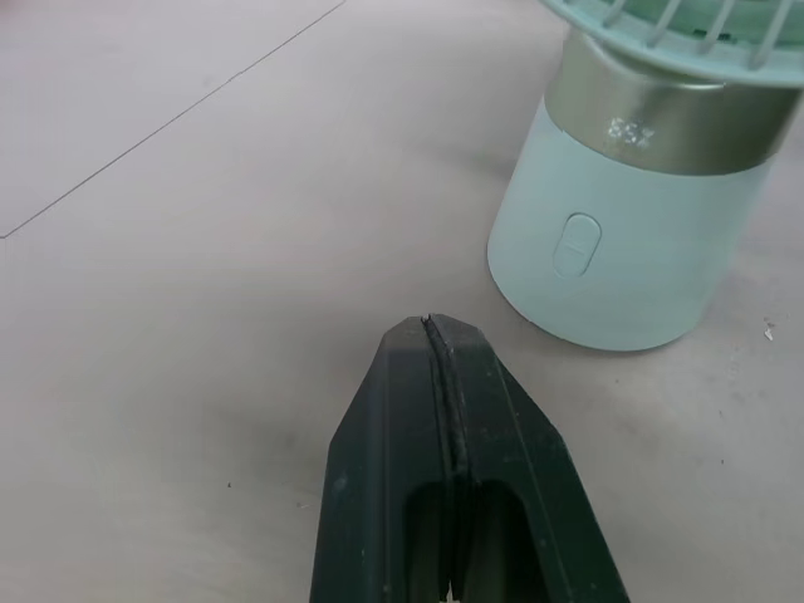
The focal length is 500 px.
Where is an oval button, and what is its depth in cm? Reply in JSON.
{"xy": [578, 243], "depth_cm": 13.9}
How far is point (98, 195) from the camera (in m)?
0.215
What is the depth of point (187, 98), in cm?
26.8
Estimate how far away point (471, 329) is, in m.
0.082
